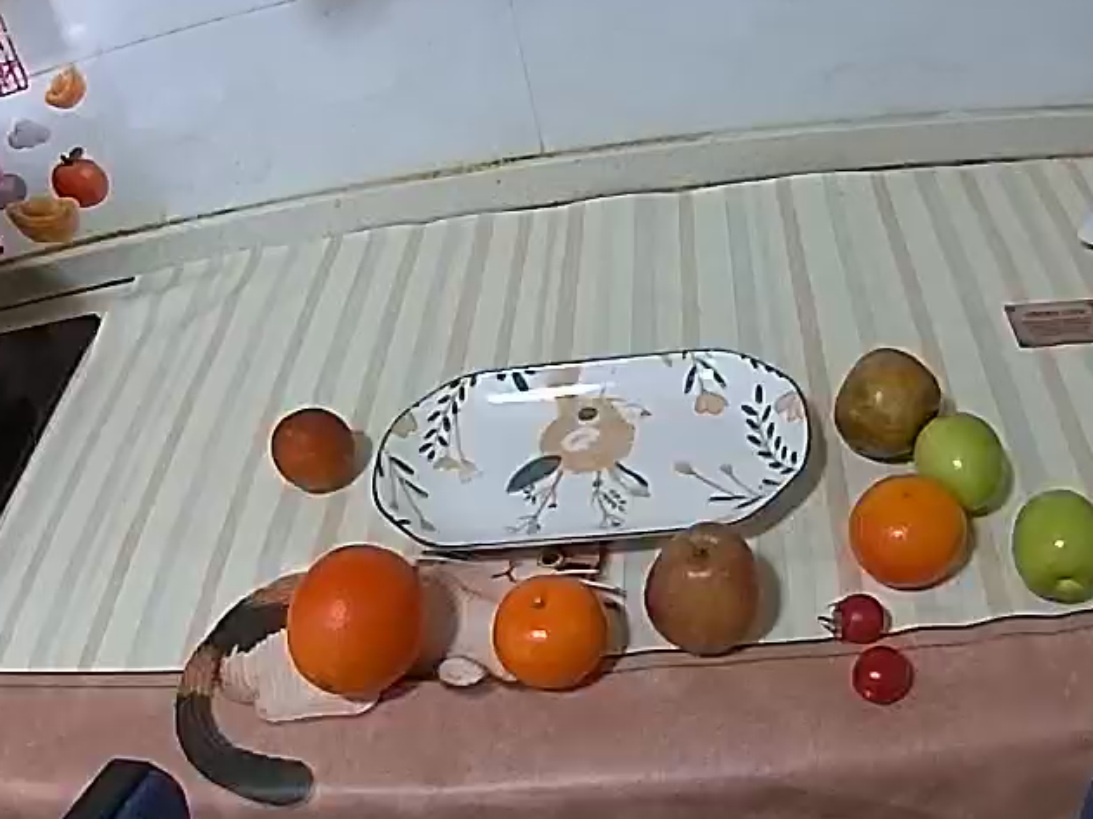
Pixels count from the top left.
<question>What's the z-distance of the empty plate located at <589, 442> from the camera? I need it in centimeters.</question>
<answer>69.3 centimeters.</answer>
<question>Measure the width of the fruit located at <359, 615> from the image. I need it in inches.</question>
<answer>3.0 inches.</answer>
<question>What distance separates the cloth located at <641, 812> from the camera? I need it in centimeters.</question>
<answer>53.3 centimeters.</answer>
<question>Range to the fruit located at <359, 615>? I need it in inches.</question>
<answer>21.9 inches.</answer>
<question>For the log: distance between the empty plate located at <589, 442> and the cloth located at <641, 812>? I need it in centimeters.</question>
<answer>25.3 centimeters.</answer>
